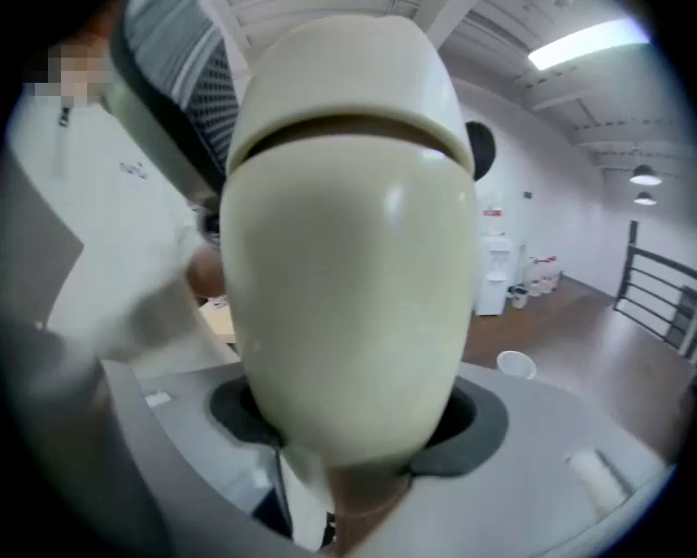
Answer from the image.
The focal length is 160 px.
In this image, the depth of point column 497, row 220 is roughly 47.4in.
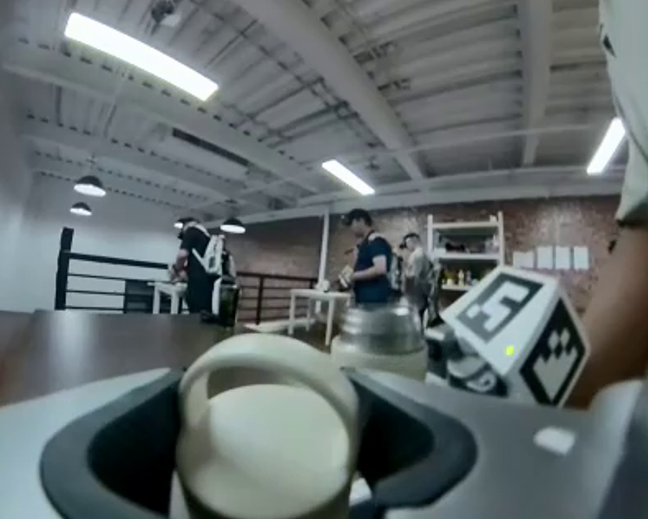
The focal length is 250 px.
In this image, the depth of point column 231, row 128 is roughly 115.5in.
